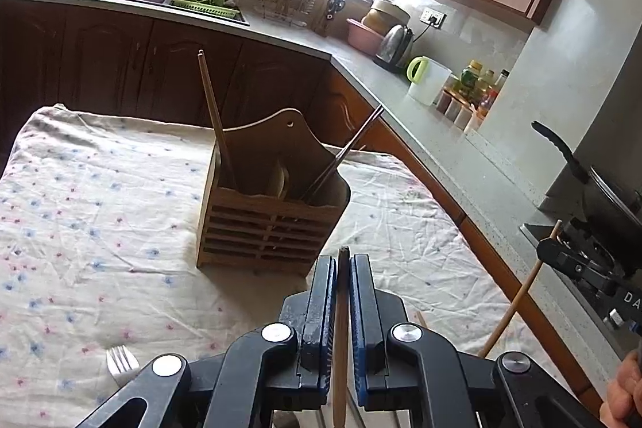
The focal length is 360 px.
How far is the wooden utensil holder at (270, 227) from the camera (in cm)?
38.0
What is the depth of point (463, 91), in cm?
135.1
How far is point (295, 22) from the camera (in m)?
1.635
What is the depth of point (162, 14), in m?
1.052
